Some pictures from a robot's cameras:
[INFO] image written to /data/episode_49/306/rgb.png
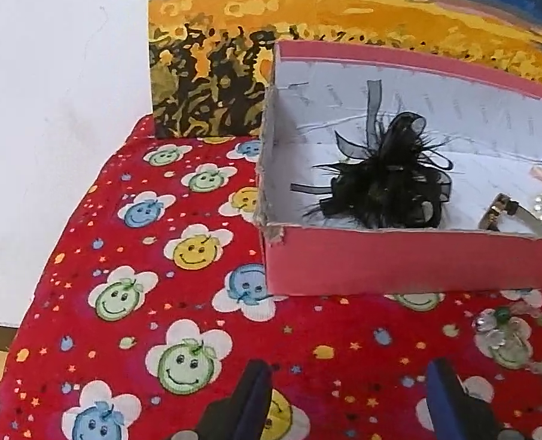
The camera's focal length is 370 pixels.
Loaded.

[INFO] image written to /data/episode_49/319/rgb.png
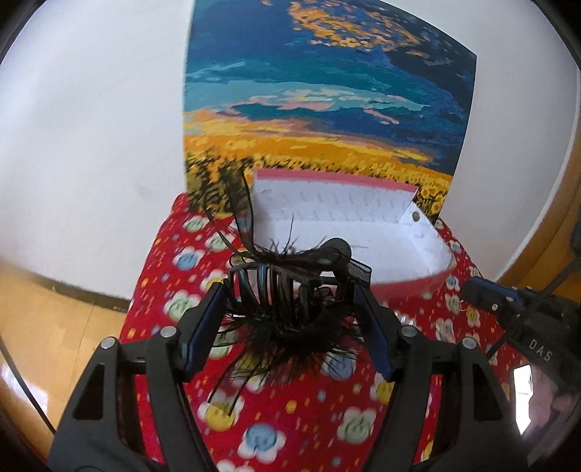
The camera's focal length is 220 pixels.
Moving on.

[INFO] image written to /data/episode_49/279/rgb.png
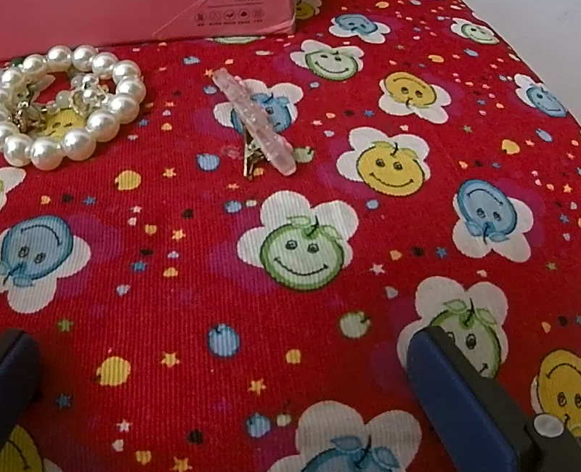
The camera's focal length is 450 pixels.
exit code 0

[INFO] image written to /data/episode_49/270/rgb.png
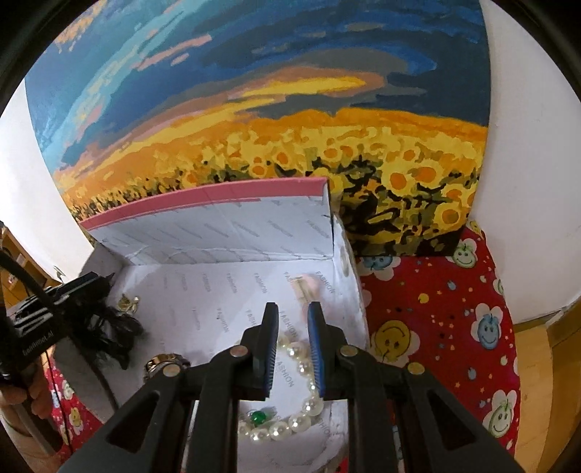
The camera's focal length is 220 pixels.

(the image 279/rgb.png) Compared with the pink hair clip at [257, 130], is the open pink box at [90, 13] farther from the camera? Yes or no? Yes.
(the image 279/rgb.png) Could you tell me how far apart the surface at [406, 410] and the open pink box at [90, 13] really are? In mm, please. The distance of the surface at [406, 410] from the open pink box at [90, 13] is about 222 mm.
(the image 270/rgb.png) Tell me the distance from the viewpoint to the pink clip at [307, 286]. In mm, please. The estimated depth of the pink clip at [307, 286] from the camera is 172 mm.
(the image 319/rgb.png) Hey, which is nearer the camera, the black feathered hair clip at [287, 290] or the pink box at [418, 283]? Between the black feathered hair clip at [287, 290] and the pink box at [418, 283], the one more in the foreground is the black feathered hair clip.
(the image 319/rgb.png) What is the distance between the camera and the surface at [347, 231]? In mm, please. The surface at [347, 231] lies at roughly 353 mm from the camera.
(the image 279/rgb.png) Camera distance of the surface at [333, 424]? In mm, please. The surface at [333, 424] has a depth from the camera of 105 mm.
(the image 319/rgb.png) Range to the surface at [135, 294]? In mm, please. Relative to the camera, the surface at [135, 294] sits at a depth of 218 mm.
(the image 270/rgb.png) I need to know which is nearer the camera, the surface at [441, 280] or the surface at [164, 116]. Of the surface at [441, 280] and the surface at [164, 116], the lower depth value goes to the surface at [164, 116].
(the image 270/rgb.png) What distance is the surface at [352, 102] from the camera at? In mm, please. Relative to the camera, the surface at [352, 102] sits at a depth of 101 mm.
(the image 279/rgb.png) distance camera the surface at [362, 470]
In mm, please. The depth at the surface at [362, 470] is 98 mm.
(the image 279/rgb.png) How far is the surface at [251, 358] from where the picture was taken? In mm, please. The range from the camera to the surface at [251, 358] is 115 mm.
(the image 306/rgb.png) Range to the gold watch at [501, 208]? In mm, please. The gold watch at [501, 208] appears at a camera distance of 201 mm.
